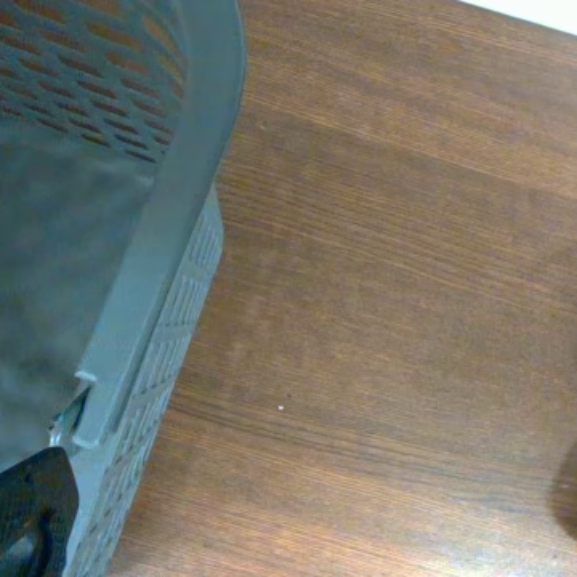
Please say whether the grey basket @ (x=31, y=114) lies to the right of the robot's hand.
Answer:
No.
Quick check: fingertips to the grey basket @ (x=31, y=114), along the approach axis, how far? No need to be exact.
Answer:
It's 0.34 meters.
